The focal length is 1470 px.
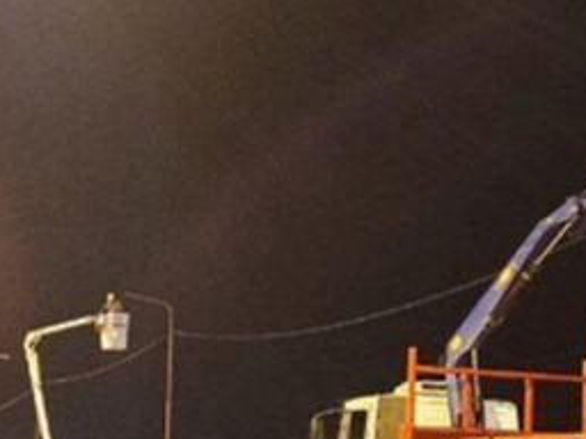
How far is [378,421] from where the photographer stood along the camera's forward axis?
17.4 meters

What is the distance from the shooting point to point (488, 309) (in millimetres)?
19248

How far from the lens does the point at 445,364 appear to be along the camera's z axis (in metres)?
19.7

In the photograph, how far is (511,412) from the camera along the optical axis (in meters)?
18.7

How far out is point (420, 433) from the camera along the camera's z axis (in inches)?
647

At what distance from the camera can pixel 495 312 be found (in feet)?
63.1

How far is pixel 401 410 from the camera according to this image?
57.5 feet
